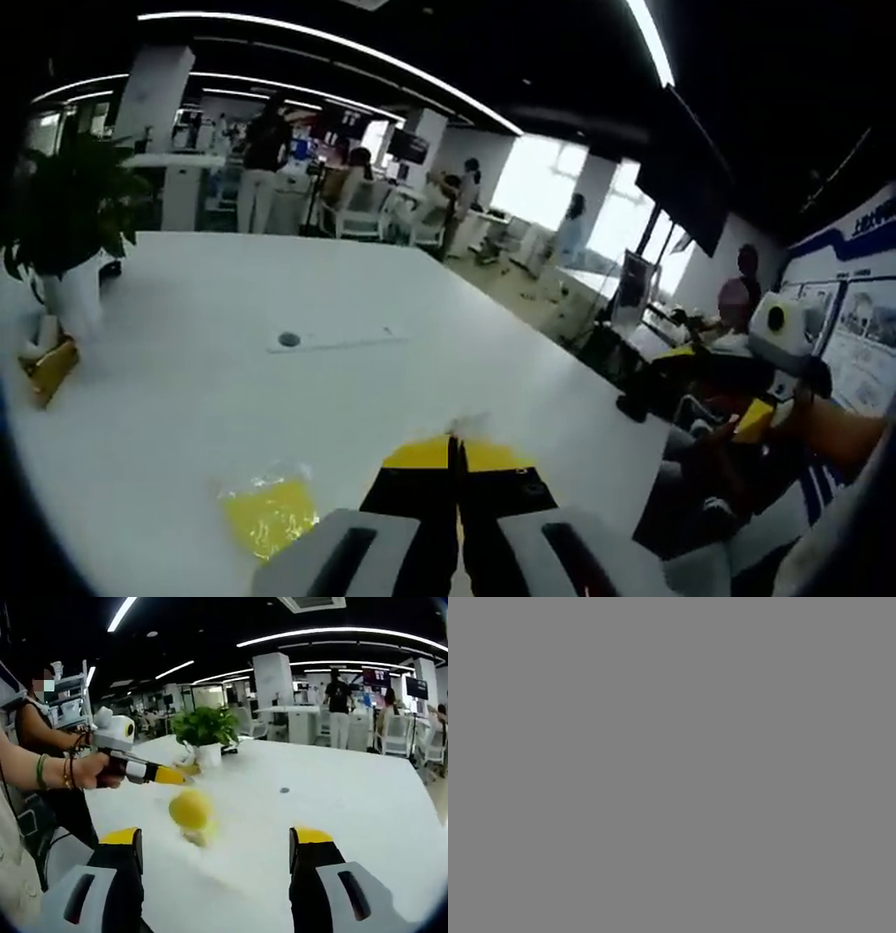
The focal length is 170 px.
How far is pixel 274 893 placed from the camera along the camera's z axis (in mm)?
265

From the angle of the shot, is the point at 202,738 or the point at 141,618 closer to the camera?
the point at 202,738

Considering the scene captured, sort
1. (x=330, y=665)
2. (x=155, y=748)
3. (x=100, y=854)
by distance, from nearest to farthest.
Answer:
(x=100, y=854), (x=155, y=748), (x=330, y=665)

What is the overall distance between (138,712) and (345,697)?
614.2 centimetres

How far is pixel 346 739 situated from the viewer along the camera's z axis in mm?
2253

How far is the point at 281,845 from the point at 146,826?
414 mm

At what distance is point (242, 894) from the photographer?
27.6cm

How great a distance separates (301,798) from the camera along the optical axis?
0.55 meters

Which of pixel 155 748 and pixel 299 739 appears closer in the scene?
pixel 155 748

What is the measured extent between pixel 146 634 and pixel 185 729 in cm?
331.7

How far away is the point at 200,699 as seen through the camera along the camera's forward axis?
5557 mm

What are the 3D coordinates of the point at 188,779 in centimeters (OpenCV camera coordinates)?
(-6.1, 2.5, 29.0)

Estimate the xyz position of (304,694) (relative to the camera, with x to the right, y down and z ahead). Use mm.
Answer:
(2692, -2265, 4904)

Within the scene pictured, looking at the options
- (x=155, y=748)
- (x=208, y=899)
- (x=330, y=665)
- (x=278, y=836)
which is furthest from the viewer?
(x=330, y=665)

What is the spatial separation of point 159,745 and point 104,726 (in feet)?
4.64

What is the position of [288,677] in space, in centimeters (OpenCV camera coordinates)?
(220.5, -291.7, 496.3)

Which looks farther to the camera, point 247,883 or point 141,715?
point 141,715

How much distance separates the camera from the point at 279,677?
487.0 cm

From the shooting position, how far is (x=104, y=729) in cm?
23.9

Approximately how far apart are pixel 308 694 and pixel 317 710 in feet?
8.24

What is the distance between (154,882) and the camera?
0.31 m

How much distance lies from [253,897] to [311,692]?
5.90 meters

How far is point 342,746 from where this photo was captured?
2.33 meters
